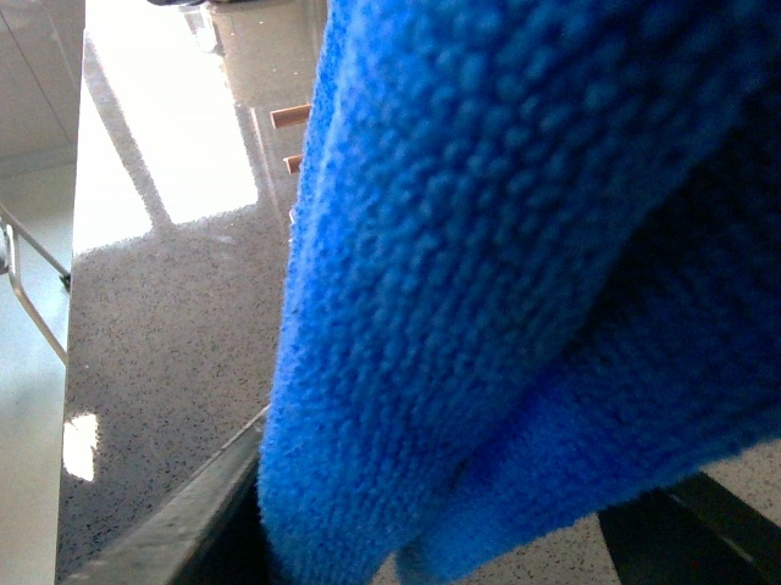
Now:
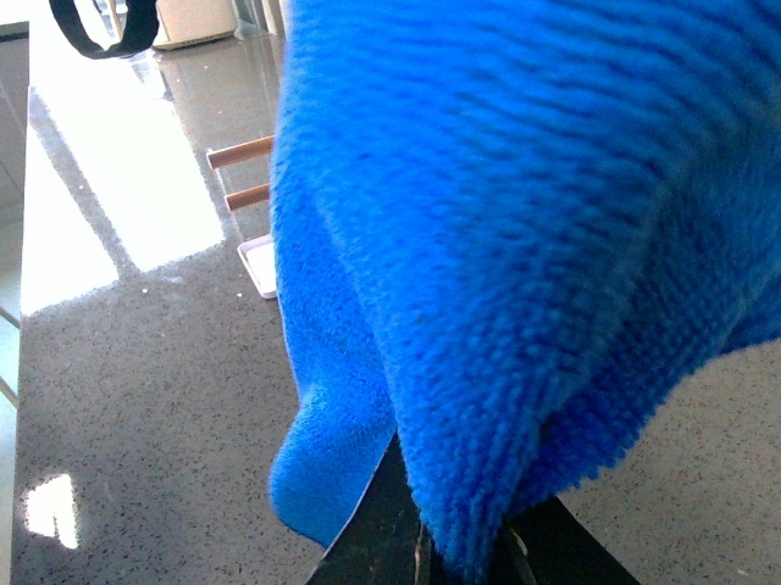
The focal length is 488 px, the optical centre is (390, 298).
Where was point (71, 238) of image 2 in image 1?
[122, 187]
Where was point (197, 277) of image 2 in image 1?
[246, 238]
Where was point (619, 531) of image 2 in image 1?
hidden
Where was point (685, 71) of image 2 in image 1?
out of view
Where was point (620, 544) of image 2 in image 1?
hidden
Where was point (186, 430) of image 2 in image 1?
[231, 394]
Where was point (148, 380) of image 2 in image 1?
[195, 339]
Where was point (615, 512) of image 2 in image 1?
hidden
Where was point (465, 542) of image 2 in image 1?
on the gripper
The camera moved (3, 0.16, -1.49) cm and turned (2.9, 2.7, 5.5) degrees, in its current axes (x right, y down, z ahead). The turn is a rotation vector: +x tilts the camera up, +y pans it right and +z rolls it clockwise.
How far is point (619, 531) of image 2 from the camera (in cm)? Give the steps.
Match in image 1: hidden, so can't triangulate
Estimated depth ~ 30.4 cm
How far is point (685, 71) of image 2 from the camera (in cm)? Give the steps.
Match in image 1: out of view, so can't triangulate
Estimated depth ~ 5.3 cm
